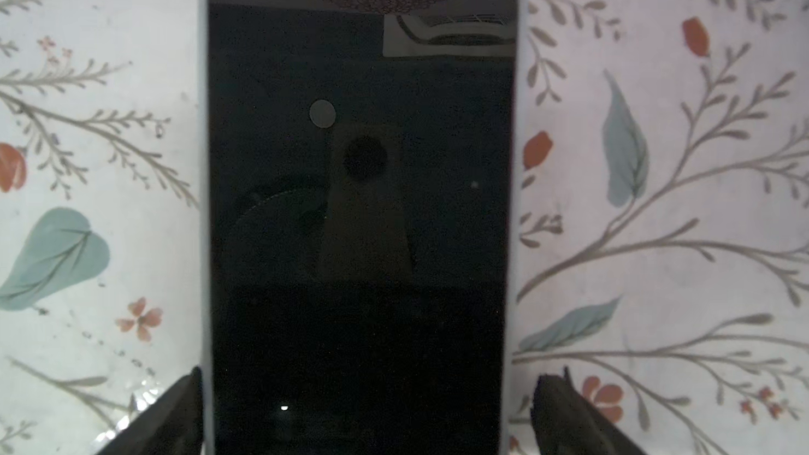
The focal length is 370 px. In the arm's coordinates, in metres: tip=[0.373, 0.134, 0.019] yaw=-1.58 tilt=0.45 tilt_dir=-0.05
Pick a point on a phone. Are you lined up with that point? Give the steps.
Phone: at (360, 100)
Going straight down, the gripper lands at: (375, 399)
Gap right in the picture ≈ -0.004 m
Gap up in the picture ≈ 0.072 m
Picture right, in the arm's axes = (cos(yaw), sin(yaw)) = (cos(-1.58), sin(-1.58)) = (-0.009, -1.000)
Picture up, in the arm's axes = (-sin(yaw), cos(yaw)) = (1.000, -0.009)
Move = gap right × picture right + gap up × picture up = -0.004 × (-0.009, -1.000) + 0.072 × (1.000, -0.009) = (0.072, 0.003) m
New position = tip + move = (0.373, 0.134) + (0.072, 0.003) = (0.445, 0.137) m
Distance to move = √(0.072² + 0.003²) = 0.072 m
Lined up (within 0.02 m)? 0.072 ≥ 0.02, so no
